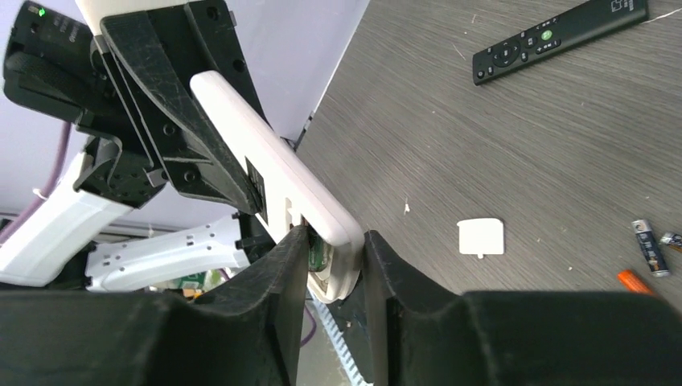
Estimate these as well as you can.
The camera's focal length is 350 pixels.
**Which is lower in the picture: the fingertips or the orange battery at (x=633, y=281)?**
The orange battery at (x=633, y=281)

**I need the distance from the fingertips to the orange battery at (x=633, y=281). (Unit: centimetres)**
Roughly 24.6 cm

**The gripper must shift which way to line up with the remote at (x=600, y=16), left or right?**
Right

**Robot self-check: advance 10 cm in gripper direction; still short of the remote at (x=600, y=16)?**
Yes

